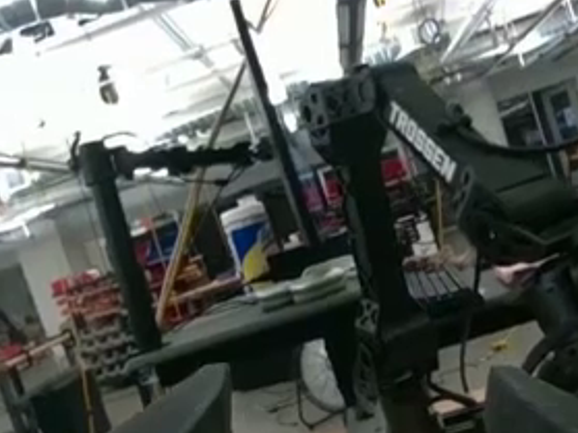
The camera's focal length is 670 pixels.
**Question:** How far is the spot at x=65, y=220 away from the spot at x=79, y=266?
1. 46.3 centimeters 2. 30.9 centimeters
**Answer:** 2

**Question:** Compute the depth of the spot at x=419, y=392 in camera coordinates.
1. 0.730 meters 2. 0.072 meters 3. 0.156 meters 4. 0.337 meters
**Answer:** 1

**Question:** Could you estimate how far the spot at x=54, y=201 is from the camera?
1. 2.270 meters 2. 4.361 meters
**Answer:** 2

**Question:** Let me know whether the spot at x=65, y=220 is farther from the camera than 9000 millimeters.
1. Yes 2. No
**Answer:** 2

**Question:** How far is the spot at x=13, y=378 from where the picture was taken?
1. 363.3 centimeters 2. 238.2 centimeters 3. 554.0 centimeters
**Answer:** 1

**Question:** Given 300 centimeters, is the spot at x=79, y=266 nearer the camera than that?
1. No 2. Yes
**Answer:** 1

